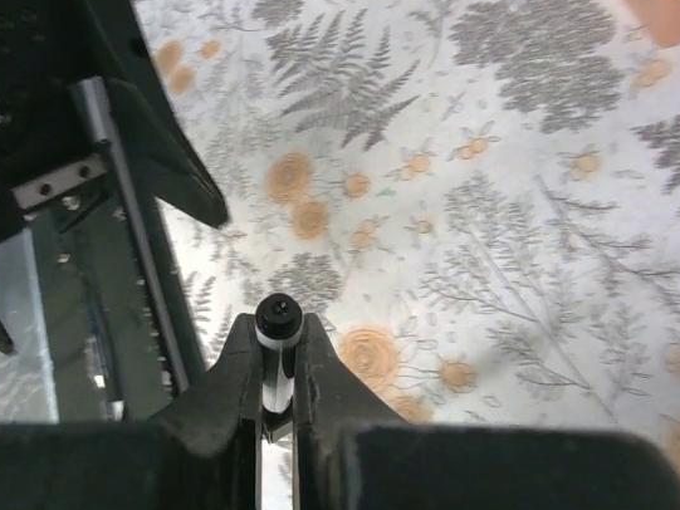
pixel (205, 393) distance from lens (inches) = 3.4
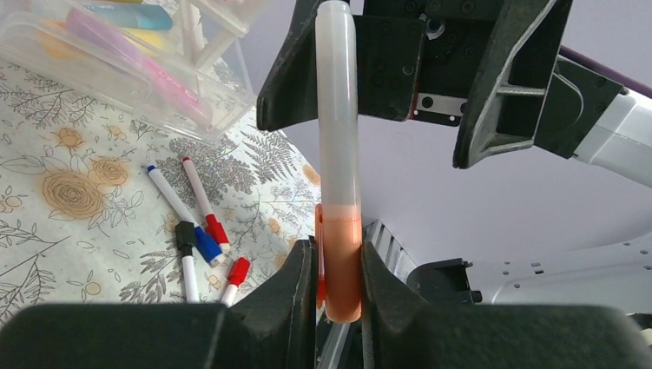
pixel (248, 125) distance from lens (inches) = 21.8
